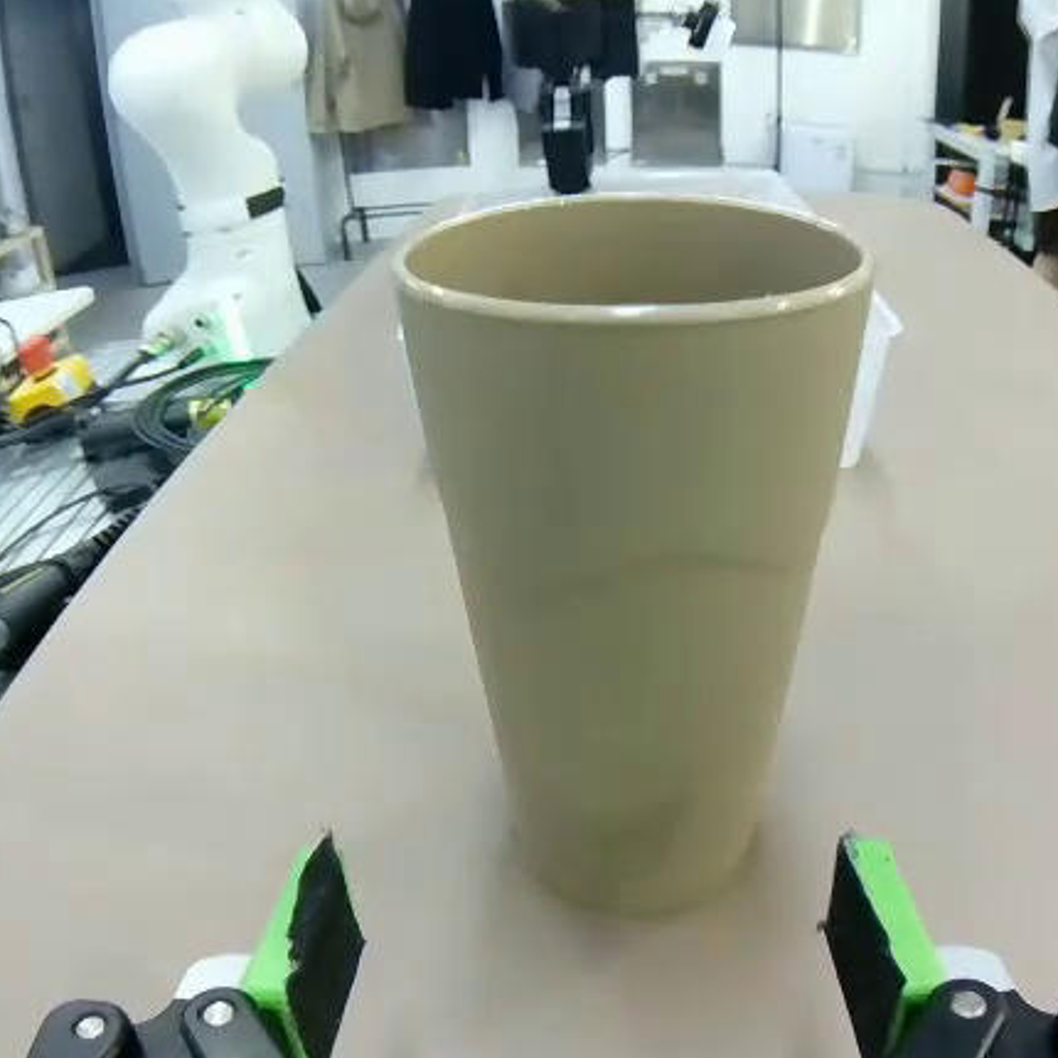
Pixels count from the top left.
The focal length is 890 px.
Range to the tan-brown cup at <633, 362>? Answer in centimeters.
roughly 12.2 centimeters
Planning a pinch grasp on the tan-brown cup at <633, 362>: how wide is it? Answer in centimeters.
roughly 7.0 centimeters
